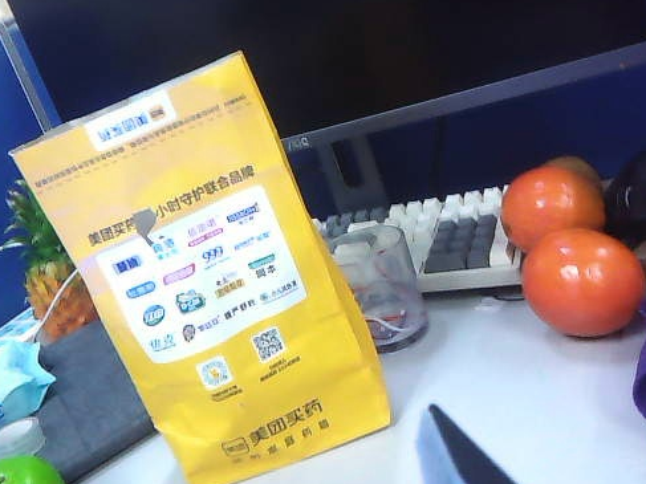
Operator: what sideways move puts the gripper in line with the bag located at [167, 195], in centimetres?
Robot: left: 4
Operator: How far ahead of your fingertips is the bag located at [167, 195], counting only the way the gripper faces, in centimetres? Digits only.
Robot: 25
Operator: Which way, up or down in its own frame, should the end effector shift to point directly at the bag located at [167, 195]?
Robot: down
